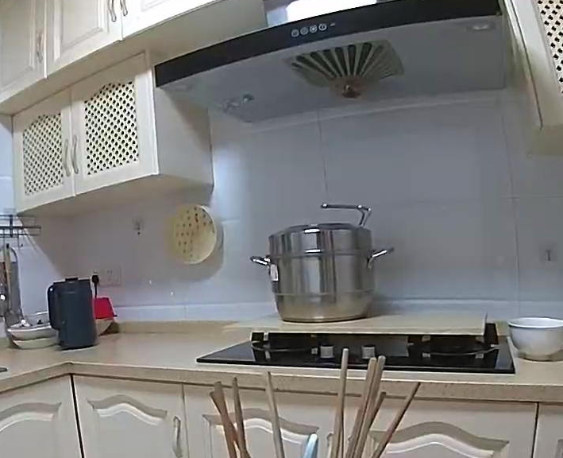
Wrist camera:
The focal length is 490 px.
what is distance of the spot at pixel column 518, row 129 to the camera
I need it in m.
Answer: 1.349 metres
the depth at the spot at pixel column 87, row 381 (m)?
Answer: 1.258 metres
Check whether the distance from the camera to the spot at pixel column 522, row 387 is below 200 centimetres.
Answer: yes
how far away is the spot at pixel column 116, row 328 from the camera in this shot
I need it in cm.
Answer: 192.8 centimetres
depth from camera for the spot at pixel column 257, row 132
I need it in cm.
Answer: 172.0 centimetres
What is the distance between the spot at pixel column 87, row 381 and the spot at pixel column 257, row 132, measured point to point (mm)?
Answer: 1012 millimetres
